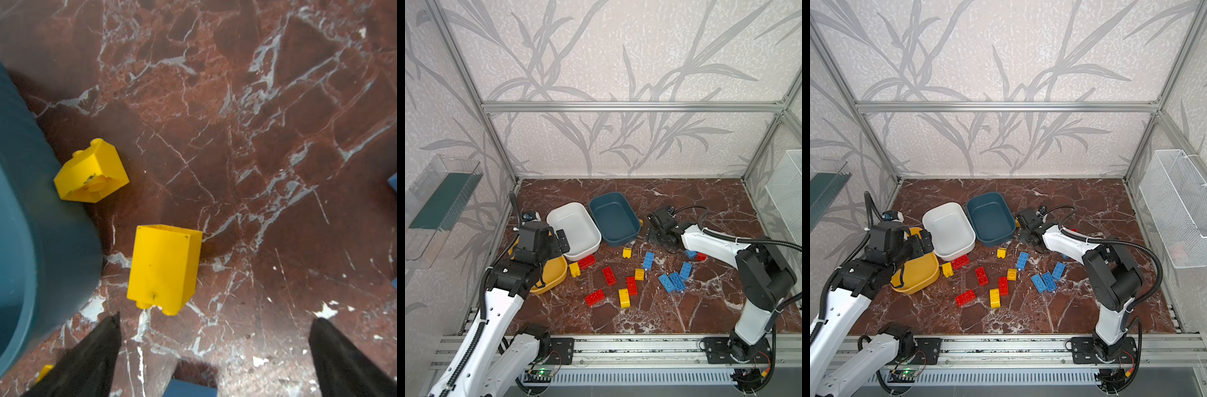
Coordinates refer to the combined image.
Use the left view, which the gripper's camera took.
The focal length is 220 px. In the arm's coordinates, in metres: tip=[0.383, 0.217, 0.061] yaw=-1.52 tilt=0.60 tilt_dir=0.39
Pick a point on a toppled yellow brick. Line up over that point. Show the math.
Toppled yellow brick: at (164, 268)
Where the gripper would land: (227, 290)
Gap right in the picture ≈ -0.031 m
Gap up in the picture ≈ 0.018 m
Picture right, in the arm's axes = (cos(yaw), sin(yaw)) = (cos(-1.52), sin(-1.52)) = (0.051, -0.999)
Picture up, in the arm's axes = (-sin(yaw), cos(yaw)) = (0.999, 0.051)
Move = gap right · picture right + gap up · picture up = -0.031 · (0.051, -0.999) + 0.018 · (0.999, 0.051) = (0.016, 0.032) m
Target = tip + move = (0.383, 0.217) + (0.016, 0.032) = (0.399, 0.249) m
Length of the move = √(0.016² + 0.032²) = 0.036 m
Lined up to begin with (within 0.02 m)? 0.036 ≥ 0.02, so no
